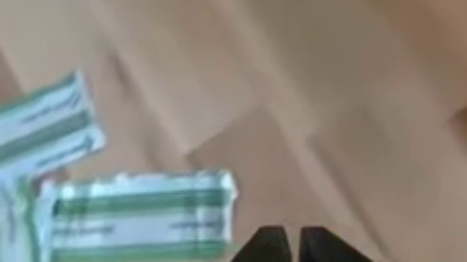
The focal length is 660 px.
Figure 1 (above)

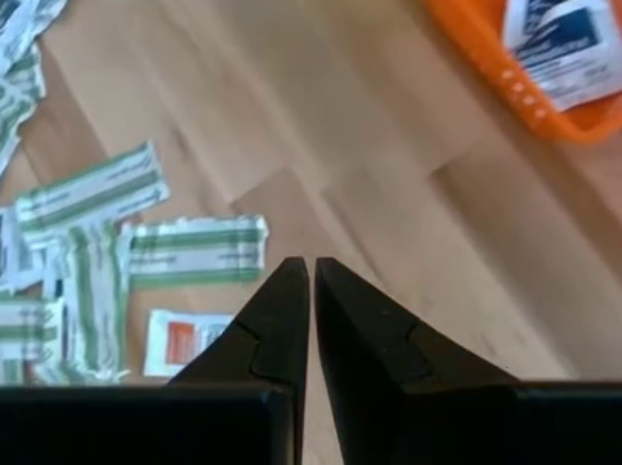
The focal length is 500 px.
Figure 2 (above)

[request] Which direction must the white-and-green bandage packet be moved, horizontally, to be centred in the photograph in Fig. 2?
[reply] right
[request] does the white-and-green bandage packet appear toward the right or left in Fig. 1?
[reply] left
